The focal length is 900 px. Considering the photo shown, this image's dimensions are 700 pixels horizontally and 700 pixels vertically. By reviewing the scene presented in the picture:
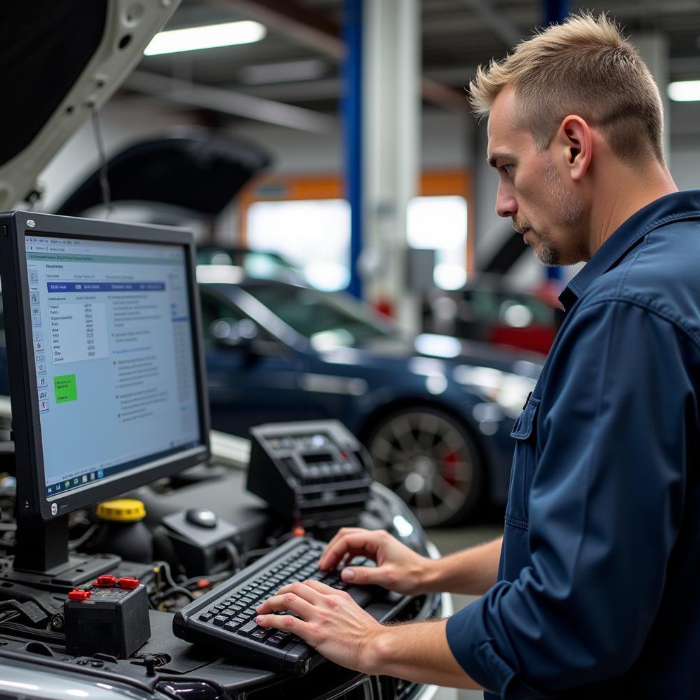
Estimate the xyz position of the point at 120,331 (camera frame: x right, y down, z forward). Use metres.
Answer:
(-0.40, -0.03, 1.55)

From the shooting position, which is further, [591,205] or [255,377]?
[255,377]

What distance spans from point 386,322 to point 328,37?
5.26 m

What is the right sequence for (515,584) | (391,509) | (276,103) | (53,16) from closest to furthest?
(515,584) < (53,16) < (391,509) < (276,103)

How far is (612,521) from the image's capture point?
952 mm

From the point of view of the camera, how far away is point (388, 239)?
782cm

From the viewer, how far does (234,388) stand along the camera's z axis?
5048 millimetres

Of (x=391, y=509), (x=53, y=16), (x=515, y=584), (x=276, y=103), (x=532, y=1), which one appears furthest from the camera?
(x=276, y=103)

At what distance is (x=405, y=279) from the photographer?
25.9 feet

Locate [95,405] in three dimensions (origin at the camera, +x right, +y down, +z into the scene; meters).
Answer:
(-0.42, 0.09, 1.47)

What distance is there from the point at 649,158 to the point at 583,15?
34 centimetres

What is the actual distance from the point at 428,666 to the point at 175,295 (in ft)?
3.07

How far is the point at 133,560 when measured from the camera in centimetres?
165

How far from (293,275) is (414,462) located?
111 inches

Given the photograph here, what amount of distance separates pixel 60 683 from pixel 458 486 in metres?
3.87

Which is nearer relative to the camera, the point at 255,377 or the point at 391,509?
the point at 391,509

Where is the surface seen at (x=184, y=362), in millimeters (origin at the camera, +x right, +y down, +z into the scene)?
(-328, 24, 1784)

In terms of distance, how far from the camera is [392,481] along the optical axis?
4964mm

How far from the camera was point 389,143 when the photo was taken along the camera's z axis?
7935 millimetres

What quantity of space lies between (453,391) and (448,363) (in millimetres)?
261

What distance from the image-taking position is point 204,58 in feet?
43.9

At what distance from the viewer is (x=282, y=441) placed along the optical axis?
204 cm
